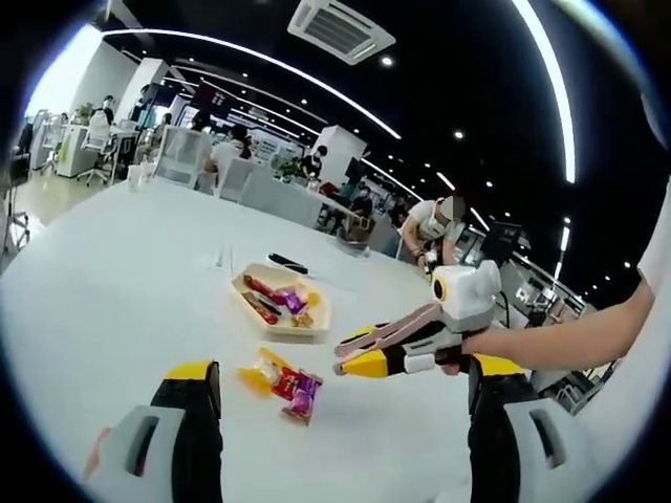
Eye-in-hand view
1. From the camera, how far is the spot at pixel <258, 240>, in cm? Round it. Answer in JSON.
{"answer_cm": 69}
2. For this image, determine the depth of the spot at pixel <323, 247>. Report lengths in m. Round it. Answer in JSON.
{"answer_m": 0.96}
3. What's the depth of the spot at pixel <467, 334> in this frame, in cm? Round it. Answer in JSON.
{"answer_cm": 21}
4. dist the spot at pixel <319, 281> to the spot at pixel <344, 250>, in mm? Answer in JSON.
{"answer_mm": 448}
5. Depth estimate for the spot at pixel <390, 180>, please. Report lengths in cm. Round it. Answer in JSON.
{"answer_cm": 529}
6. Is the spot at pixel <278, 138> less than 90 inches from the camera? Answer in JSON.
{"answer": false}
